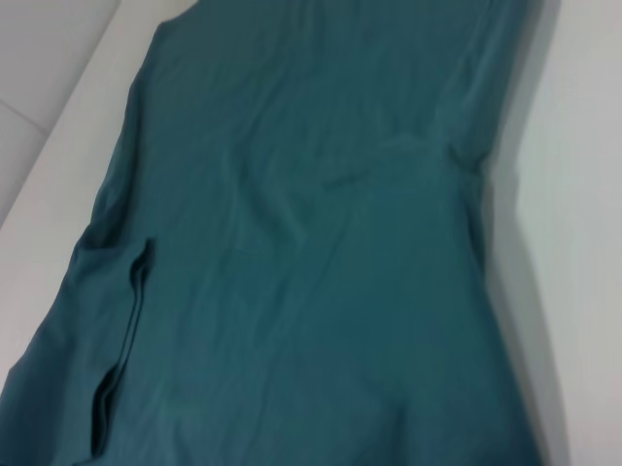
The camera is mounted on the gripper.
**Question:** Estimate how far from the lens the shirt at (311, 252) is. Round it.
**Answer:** 34 cm

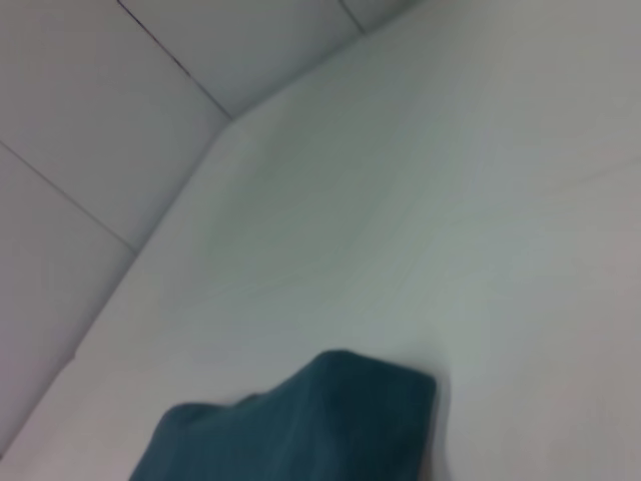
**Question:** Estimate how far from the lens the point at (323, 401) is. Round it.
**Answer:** 36 cm

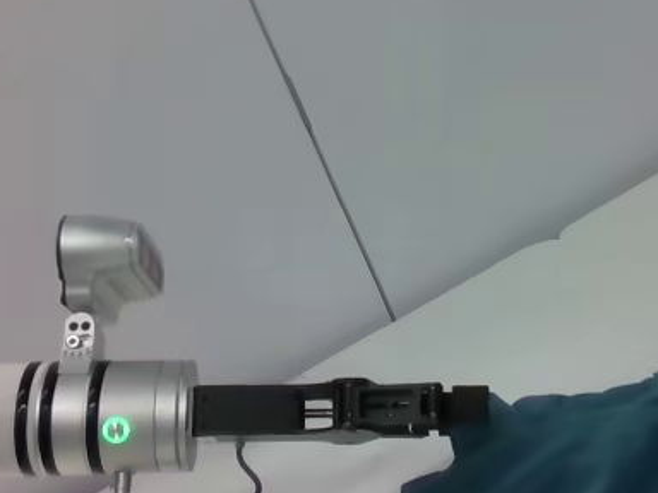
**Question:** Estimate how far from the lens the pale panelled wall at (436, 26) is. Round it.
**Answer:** 88 cm

